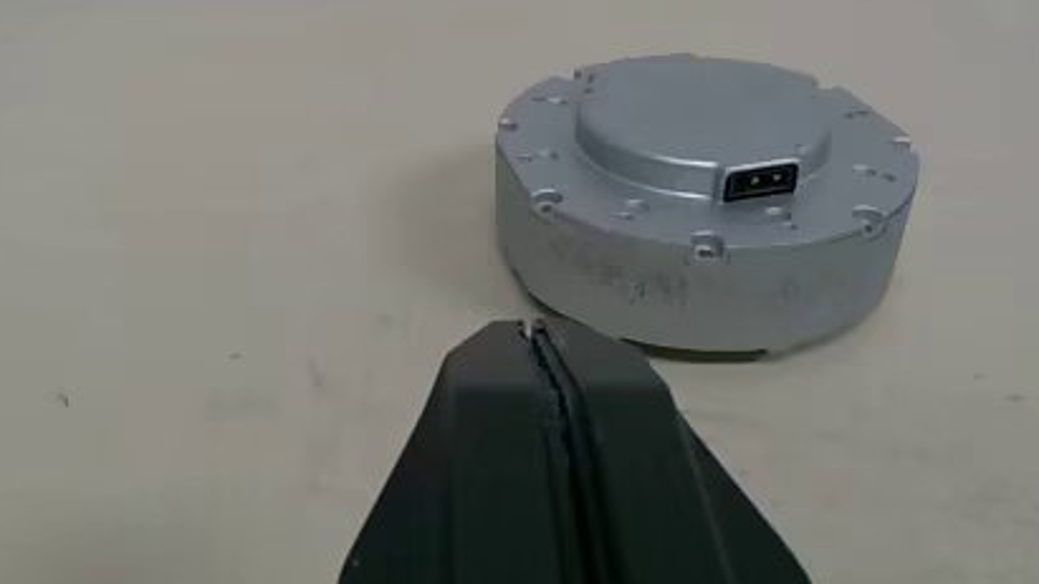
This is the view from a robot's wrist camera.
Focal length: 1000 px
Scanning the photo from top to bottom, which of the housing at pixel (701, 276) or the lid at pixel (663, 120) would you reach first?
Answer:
the lid
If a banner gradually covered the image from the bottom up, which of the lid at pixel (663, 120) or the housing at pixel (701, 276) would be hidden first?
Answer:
the housing
